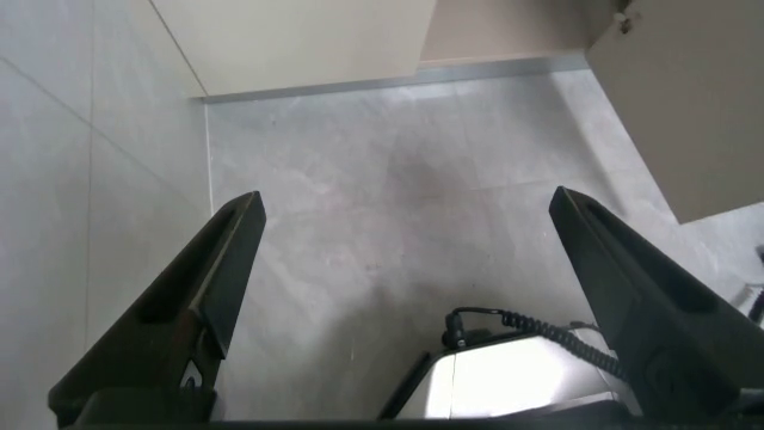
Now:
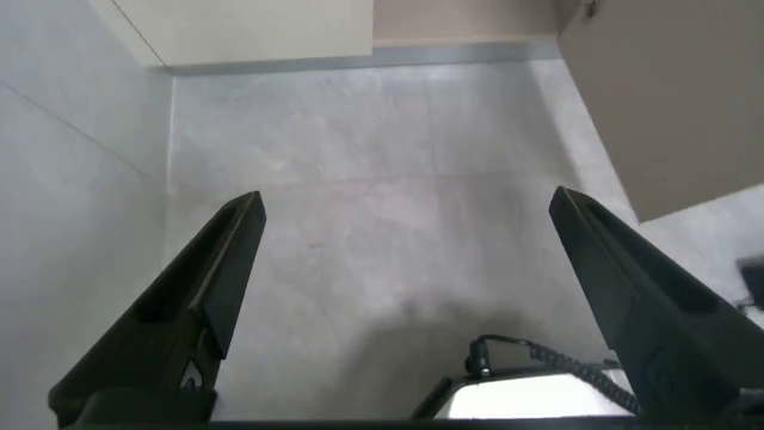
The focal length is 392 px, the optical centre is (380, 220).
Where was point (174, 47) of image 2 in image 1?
[220, 75]
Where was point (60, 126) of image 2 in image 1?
[134, 168]
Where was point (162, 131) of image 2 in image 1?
[202, 161]
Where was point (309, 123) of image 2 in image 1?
[349, 144]
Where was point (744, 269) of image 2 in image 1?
[761, 255]
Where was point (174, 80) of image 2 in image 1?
[206, 107]
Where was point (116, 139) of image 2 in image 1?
[172, 175]
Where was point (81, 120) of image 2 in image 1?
[147, 159]
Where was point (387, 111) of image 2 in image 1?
[423, 128]
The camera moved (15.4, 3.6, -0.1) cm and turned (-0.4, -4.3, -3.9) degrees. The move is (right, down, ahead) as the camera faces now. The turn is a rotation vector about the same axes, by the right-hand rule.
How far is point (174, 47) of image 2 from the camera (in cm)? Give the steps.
In image 1: (220, 75)
Lens distortion: small
Without the rotation = (220, 75) rotated by (0.4, 4.3, 3.9) degrees = (263, 66)
Disparity in x = 263 − 174 = 89 px
Pixels from centre = 263 − 380 = -117 px
Depth = (focal length × move right − pixels from centre × move ahead) ÷ disparity = (392 × 15.4 − (-117) × (-0.1)) ÷ 89 = (6036.8 − 11.7) ÷ 89 = 6025.1 ÷ 89 = 67.7 cm
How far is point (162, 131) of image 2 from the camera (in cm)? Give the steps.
In image 1: (202, 161)
Lens distortion: small
Without the rotation = (202, 161) rotated by (0.4, 4.3, 3.9) degrees = (241, 149)
Disparity in x = 241 − 162 = 79 px
Pixels from centre = 241 − 380 = -139 px
Depth = (focal length × move right − pixels from centre × move ahead) ÷ disparity = (392 × 15.4 − (-139) × (-0.1)) ÷ 79 = (6036.8 − 13.9) ÷ 79 = 6022.9 ÷ 79 = 76.2 cm
